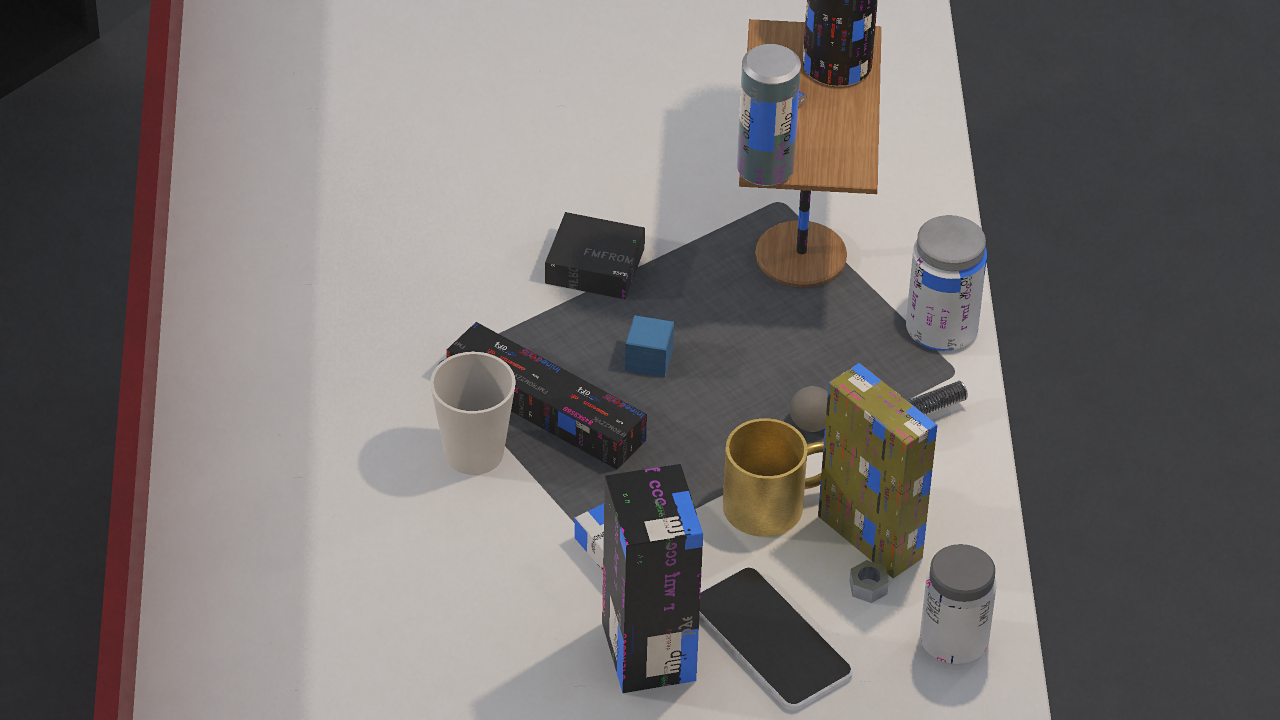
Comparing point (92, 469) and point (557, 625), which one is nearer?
point (557, 625)

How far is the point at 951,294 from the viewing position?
357.0 cm

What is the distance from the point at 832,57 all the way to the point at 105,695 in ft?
3.02

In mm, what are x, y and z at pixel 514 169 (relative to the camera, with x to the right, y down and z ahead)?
(-126, -191, 3798)

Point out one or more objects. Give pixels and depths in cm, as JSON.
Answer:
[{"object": "mug", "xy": [766, 476], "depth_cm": 341.0}]

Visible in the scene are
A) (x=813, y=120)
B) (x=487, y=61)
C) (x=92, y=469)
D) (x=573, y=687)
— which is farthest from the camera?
(x=92, y=469)

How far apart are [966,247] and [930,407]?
15.4cm

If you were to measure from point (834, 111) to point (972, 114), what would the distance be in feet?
4.51

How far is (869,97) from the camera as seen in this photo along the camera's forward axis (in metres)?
3.58

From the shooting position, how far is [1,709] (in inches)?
165.55

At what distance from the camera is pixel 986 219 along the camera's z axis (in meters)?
4.78

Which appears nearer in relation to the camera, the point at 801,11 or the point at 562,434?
the point at 562,434

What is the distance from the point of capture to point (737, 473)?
3.42 meters

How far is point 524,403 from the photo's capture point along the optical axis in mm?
3545

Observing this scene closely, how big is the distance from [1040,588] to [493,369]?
3.540 ft

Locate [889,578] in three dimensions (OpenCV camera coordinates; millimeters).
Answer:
(226, 198, 3434)

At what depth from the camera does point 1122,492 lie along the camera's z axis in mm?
4461

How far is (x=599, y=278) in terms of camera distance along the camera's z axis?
3661 mm
